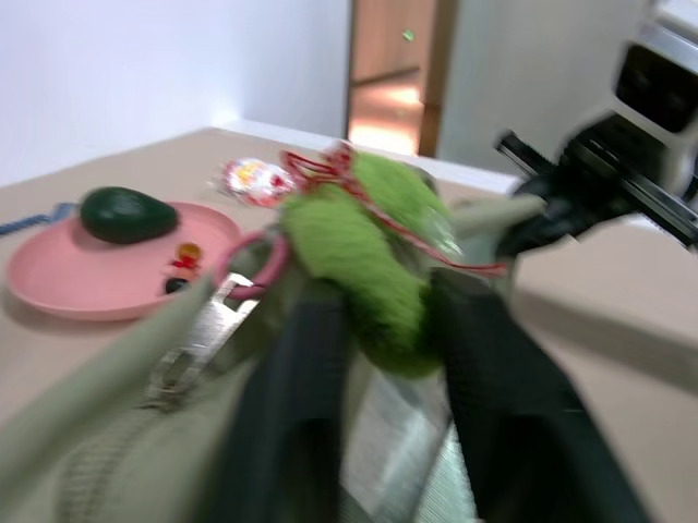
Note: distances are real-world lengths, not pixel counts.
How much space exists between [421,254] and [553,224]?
12.6cm

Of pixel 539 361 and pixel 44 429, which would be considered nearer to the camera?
pixel 539 361

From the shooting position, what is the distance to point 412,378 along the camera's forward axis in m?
0.091

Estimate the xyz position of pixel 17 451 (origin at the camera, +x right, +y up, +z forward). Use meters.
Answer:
(-0.083, -0.048, 0.106)

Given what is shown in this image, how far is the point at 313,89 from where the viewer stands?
3.545 ft

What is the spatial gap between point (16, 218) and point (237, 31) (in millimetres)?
548

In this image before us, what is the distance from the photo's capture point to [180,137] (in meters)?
0.769

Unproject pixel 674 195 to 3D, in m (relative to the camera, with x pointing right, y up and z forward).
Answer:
(0.164, 0.033, 0.215)

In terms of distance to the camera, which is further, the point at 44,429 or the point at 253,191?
the point at 253,191

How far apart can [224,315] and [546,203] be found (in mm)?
174

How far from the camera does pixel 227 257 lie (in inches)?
4.59

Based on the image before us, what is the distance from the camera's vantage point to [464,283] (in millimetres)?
88

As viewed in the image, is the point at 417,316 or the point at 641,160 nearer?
the point at 417,316

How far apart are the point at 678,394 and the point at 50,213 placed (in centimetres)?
61.9

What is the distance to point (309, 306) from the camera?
0.260 ft

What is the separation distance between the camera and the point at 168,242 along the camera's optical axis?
0.428 metres

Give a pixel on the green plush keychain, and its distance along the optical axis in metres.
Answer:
(365, 256), 0.094 metres

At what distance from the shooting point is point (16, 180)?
0.559 m
